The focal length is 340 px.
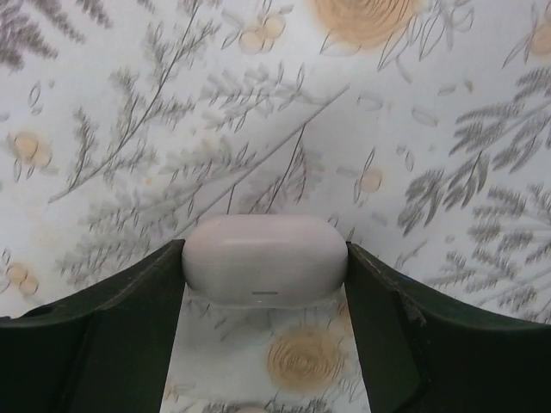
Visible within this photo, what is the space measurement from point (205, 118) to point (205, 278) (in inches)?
2.58

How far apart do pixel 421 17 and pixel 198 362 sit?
0.187m

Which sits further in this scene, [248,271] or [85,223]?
[85,223]

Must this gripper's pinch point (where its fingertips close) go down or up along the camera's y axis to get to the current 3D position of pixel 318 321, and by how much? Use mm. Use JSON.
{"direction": "down", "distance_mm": 38}

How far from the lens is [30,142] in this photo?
0.466ft

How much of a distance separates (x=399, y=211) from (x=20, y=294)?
0.603 feet

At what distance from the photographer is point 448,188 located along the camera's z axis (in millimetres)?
151

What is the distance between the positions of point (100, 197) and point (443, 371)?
0.142m

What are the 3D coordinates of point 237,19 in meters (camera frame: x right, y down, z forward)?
(-0.012, -0.075, 0.131)

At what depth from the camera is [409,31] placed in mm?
134

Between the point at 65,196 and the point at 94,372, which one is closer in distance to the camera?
the point at 94,372

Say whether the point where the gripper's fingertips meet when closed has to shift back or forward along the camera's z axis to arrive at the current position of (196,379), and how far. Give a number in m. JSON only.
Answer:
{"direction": "forward", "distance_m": 0.026}

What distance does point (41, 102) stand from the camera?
0.138m

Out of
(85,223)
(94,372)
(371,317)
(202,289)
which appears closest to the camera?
(94,372)

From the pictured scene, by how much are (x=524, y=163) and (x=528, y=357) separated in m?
0.136

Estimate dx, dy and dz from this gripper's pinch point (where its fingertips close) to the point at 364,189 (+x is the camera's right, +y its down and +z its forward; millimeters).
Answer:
(44, -27, 1)

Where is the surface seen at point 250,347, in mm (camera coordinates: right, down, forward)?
(-9, 70, 171)

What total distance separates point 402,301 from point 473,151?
96 mm

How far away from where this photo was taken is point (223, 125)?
142mm

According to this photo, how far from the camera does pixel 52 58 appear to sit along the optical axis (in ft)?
0.438

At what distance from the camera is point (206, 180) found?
0.486 ft

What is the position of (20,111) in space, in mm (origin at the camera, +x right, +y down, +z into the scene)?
(-103, -41, 139)

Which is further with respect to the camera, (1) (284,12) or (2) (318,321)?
(2) (318,321)

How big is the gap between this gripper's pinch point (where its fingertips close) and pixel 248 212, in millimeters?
18

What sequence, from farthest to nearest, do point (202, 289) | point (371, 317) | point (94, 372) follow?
point (202, 289), point (371, 317), point (94, 372)

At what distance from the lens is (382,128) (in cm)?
14.4

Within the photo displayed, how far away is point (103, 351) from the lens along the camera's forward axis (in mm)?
77
